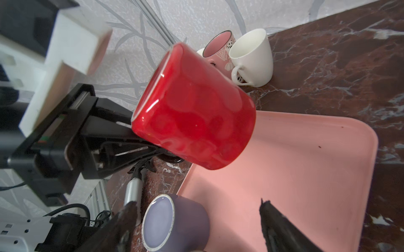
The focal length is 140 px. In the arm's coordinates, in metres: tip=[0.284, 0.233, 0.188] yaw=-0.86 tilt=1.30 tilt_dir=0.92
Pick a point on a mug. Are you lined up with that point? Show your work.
Mug: pixel (194, 113)
Where the gripper would land if it went straight down: (270, 240)
Error right in the picture ~ 0.020 m (as if seen from straight overhead; perspective puts the point's pixel left of the landing spot)
Error up in the picture ~ 0.048 m
Picture right, in the arm's axes = (cos(yaw), sin(yaw)) = (cos(-0.86), sin(-0.86)) = (0.652, -0.758)
Picture up, in the arm's axes = (-sin(yaw), cos(yaw)) = (0.758, 0.652)
Move = error right * picture right + error up * picture up = 0.020 * (0.652, -0.758) + 0.048 * (0.758, 0.652) = (0.049, 0.016) m
Goal = tip + move = (0.284, 0.233) + (0.049, 0.016) = (0.333, 0.249) m
Length of the move = sqrt(0.049**2 + 0.016**2) = 0.052 m
Lined up (within 0.02 m)? 0.052 >= 0.02, so no
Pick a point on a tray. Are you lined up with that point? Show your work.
Tray: pixel (295, 174)
Where the gripper would land if it went straight down: (270, 240)
Error right in the picture ~ 0.062 m
Error up in the picture ~ 0.072 m
Picture right, in the arm's axes = (cos(yaw), sin(yaw)) = (cos(-0.86), sin(-0.86)) = (0.652, -0.758)
Picture up, in the arm's axes = (-sin(yaw), cos(yaw)) = (0.758, 0.652)
Move = error right * picture right + error up * picture up = 0.062 * (0.652, -0.758) + 0.072 * (0.758, 0.652) = (0.095, 0.000) m
Goal = tip + move = (0.284, 0.233) + (0.095, 0.000) = (0.379, 0.233) m
Length of the move = sqrt(0.095**2 + 0.000**2) = 0.095 m
Lined up (within 0.02 m)? 0.095 >= 0.02, so no
